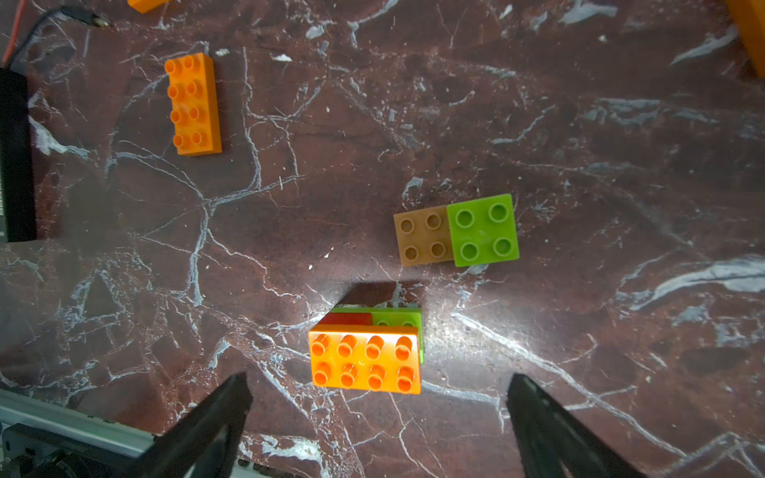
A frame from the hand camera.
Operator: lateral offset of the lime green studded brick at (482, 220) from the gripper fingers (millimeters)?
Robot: right: 54 millimeters
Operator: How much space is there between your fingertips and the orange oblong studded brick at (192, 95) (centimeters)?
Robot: about 21 centimeters
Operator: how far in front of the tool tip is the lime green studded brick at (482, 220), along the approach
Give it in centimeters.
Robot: about 7 centimeters
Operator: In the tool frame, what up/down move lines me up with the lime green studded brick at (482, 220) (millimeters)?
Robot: up: 32 millimeters
